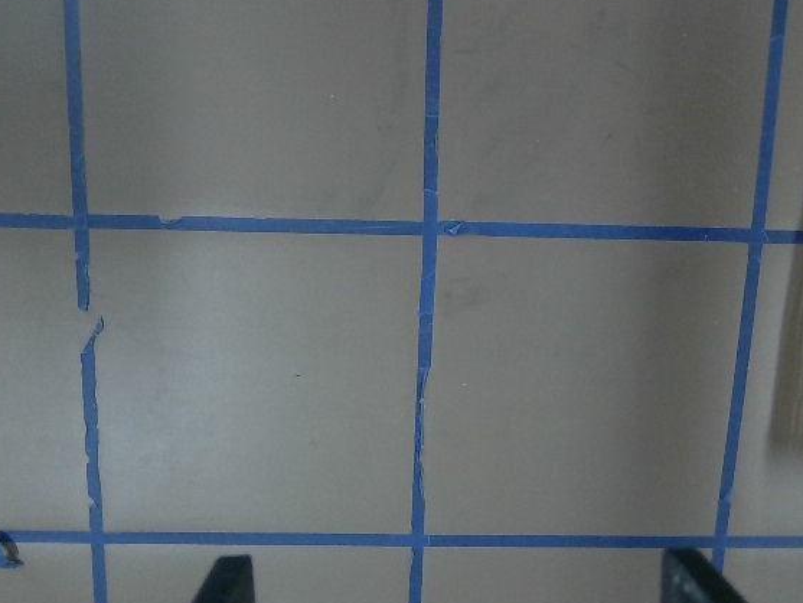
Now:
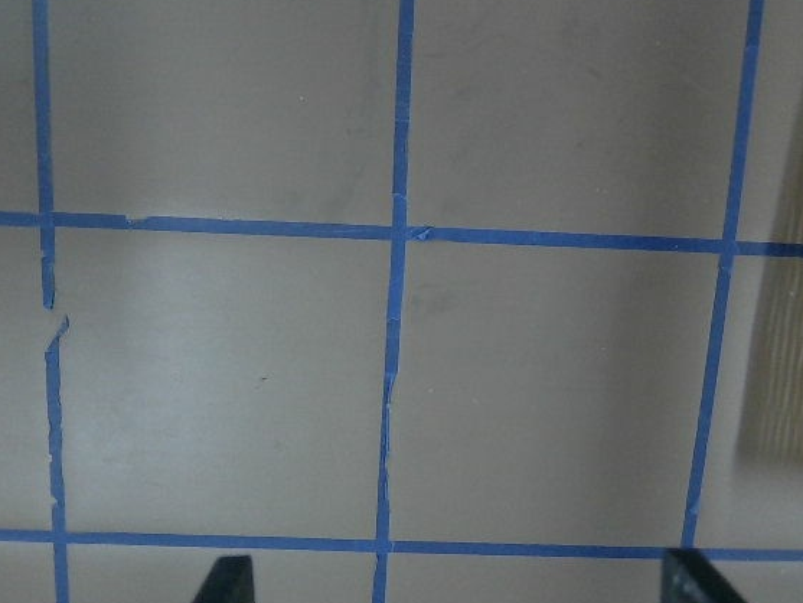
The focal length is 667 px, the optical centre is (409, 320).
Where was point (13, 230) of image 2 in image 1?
[48, 232]
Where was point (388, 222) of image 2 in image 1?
[419, 218]
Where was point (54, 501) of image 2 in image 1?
[91, 501]
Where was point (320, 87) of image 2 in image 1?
[351, 84]
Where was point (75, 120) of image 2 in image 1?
[108, 122]
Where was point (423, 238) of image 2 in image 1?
[454, 233]
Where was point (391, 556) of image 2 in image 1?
[427, 550]
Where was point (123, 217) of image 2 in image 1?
[156, 217]
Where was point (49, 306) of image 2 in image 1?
[84, 308]
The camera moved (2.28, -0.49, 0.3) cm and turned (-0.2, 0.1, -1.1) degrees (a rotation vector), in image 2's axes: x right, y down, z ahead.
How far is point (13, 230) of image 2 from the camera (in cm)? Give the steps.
Same point in image 1: (48, 232)
Lens distortion: small
Corrected for the turn = (48, 232) rotated by (0.2, -0.1, 1.1) degrees = (48, 223)
Disparity in x = 48 - 13 = 35 px
Pixels from centre = 48 - 409 = -361 px
Depth = (focal length · move right - pixels from centre · move ahead) / disparity = (667 · 2.28 - (-361) · 0.3) / 35 = (1520.76 - (-108.3)) / 35 = 1629.06 / 35 = 46.5 cm
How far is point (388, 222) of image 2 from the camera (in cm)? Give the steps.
Same point in image 1: (419, 218)
Lens distortion: small
Corrected for the turn = (419, 218) rotated by (0.2, -0.1, 1.1) degrees = (420, 216)
Disparity in x = 420 - 388 = 32 px
Pixels from centre = 420 - 409 = 11 px
Depth = (focal length · move right - pixels from centre · move ahead) / disparity = (667 · 2.28 - 11 · 0.3) / 32 = (1520.76 - 3.3) / 32 = 1517.46 / 32 = 47.4 cm
